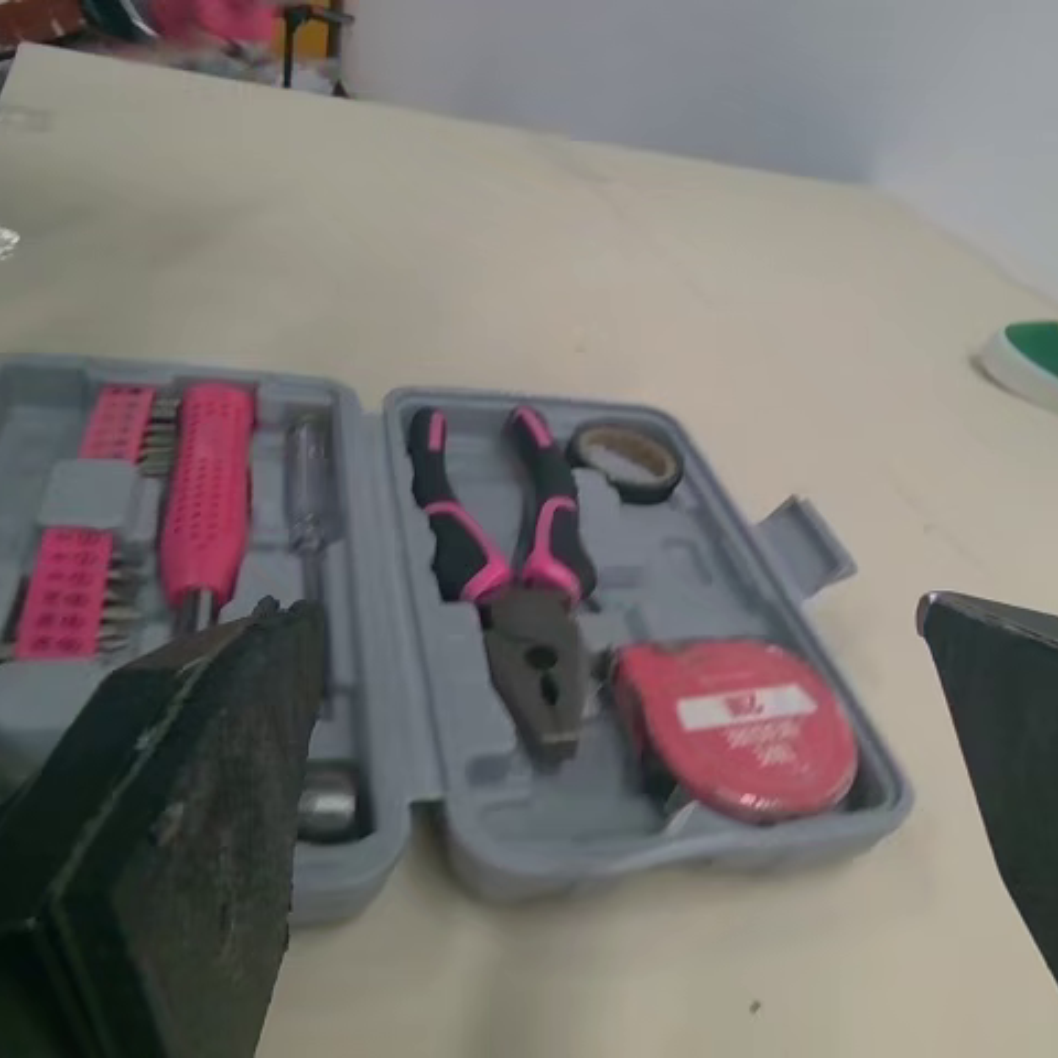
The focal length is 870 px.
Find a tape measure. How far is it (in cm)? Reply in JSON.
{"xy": [743, 726], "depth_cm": 21.9}
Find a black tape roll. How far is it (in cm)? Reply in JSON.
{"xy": [602, 446], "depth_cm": 33.9}
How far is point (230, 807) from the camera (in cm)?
7.0
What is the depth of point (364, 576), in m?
0.234
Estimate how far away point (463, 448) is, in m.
0.309
